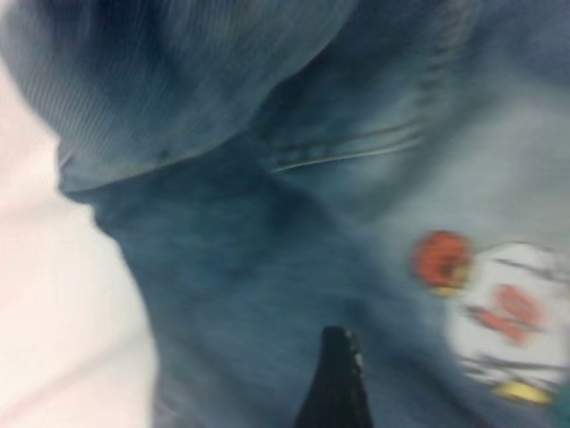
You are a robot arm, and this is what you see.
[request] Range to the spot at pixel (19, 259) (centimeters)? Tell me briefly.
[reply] Looks like 26.6 cm.
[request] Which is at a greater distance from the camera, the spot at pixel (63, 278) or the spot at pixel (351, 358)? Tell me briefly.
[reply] The spot at pixel (63, 278) is the farther one.
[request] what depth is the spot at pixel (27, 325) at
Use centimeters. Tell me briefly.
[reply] About 26.3 cm from the camera.
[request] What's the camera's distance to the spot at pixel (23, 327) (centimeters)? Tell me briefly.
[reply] About 26.3 cm from the camera.
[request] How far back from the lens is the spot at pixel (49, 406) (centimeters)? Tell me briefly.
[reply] About 25.9 cm.
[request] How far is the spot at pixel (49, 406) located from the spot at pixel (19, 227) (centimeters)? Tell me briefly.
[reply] About 8.6 cm.
